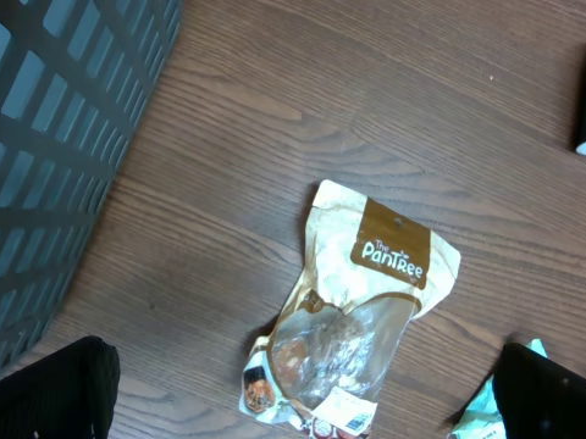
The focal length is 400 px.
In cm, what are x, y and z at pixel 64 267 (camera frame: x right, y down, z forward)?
(-17.6, 3.7, 30.7)

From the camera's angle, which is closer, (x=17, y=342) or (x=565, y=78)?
(x=17, y=342)

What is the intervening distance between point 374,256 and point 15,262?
24.6cm

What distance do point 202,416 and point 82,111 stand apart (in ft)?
0.91

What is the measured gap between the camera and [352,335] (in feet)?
1.09

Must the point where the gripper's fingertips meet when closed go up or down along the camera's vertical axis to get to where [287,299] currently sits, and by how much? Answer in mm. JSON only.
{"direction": "down", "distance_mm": 40}

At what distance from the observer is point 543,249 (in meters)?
0.40

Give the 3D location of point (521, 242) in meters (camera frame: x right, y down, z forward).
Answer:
(0.234, 0.023, 0.397)

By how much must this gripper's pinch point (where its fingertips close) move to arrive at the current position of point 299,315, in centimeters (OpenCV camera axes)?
(0.5, 5.1, 25.5)

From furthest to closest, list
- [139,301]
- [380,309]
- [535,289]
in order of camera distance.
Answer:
[535,289] > [139,301] > [380,309]

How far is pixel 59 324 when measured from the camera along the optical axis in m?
0.35

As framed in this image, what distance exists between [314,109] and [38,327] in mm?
297

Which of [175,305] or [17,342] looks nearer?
[17,342]

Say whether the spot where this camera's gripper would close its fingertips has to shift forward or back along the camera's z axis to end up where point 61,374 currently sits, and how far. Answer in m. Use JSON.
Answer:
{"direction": "back", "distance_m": 0.017}

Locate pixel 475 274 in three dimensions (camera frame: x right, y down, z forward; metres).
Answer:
(0.183, 0.055, 0.390)

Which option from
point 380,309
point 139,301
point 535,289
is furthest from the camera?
point 535,289

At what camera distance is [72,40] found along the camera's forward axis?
0.18 metres

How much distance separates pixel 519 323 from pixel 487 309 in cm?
3.8

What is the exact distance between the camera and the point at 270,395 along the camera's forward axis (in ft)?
1.08

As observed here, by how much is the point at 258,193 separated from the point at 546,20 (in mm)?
357

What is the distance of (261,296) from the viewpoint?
368mm

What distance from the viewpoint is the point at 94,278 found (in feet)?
1.16

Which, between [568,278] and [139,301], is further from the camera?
[568,278]

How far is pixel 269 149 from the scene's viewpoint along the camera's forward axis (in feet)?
1.23

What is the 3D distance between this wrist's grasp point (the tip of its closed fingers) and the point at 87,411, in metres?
0.05

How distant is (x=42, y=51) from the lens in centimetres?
16.3

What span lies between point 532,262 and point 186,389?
36.1 cm
